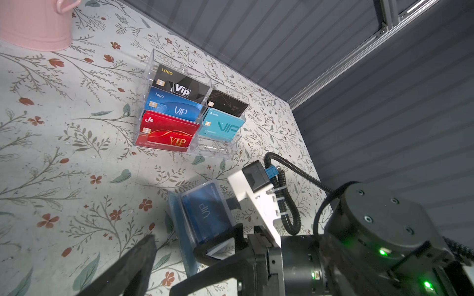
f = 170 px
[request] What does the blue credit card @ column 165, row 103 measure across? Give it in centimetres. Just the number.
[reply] 3.4
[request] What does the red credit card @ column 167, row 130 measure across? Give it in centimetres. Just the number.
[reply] 4.9
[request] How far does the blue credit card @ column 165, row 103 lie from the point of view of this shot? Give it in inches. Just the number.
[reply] 10.5
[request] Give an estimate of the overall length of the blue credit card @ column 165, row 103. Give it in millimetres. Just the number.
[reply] 84
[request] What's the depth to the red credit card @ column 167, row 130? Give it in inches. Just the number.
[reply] 10.8
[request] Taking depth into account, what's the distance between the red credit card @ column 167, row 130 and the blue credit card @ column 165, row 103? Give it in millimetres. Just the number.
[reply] 40
